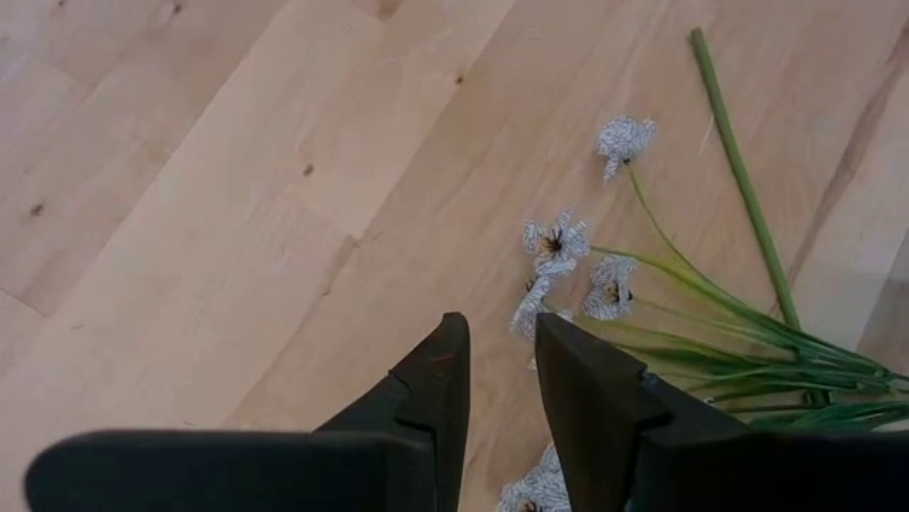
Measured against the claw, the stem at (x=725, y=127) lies right.
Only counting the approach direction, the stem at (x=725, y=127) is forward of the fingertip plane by 5.8 inches.
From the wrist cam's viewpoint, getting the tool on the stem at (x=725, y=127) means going up.
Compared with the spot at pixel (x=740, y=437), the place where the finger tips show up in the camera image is higher.
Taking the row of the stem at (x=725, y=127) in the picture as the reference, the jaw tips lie below it.
